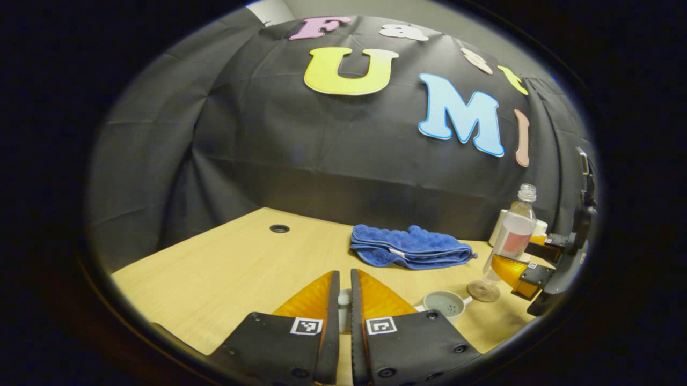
depth from camera for the teapot lid near (344, 297)
(Unit: inches) Round it. Tell me briefly. -> 4 inches or so.
Looking at this photo, what's the depth of point (385, 291)? (Unit: inches) Round it. Tell me briefly. -> Approximately 4 inches.
please estimate depth for point (229, 304)
(Unit: inches) Round it. Tell me briefly. -> About 6 inches from the camera.
Which is closer to the camera if you compare point (238, 176) and point (322, 316)? Answer in a sentence. -> I'd say point (322, 316).
So how far away from us is point (225, 254) in this picture? (Unit: inches) Round it. Tell me briefly. -> About 11 inches.
Depth of point (213, 136) from the viewer? (Unit: inches) Round it. Tell me briefly. -> Estimated at 20 inches.
How far away does point (300, 239) sit from the point where this was shot? (Unit: inches) Round it. Answer in a sentence. -> That's 18 inches.
